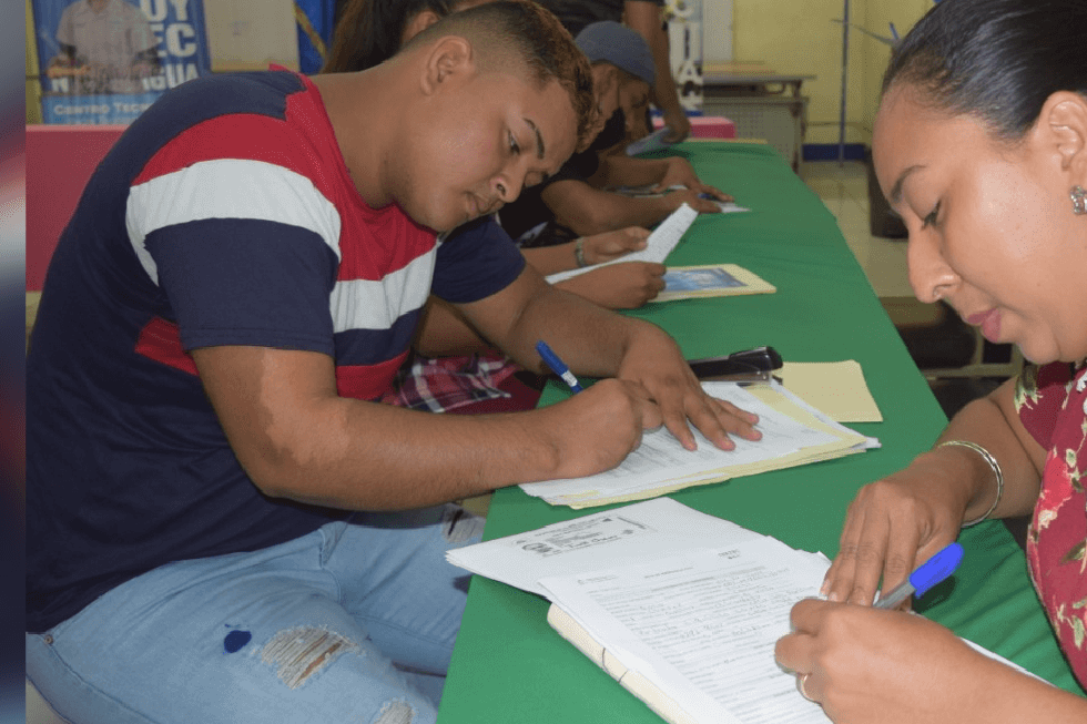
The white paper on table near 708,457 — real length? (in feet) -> 1.0 feet end to end.
